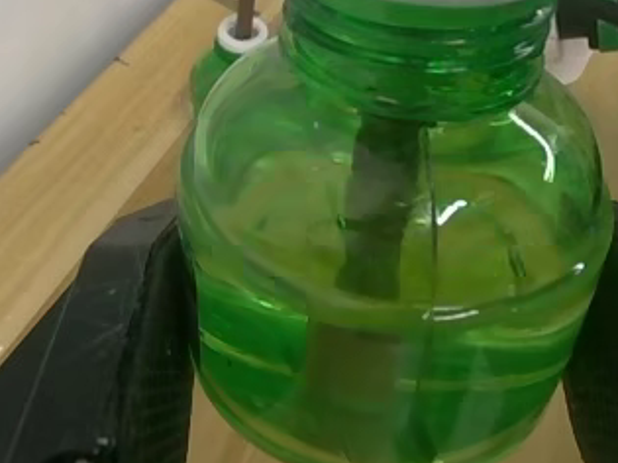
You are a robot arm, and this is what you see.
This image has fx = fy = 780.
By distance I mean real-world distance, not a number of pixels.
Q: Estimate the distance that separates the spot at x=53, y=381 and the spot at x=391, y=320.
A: 2.9 cm
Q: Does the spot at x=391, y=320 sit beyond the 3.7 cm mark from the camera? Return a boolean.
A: True
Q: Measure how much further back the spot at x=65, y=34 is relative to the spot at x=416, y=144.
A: 28.5 cm
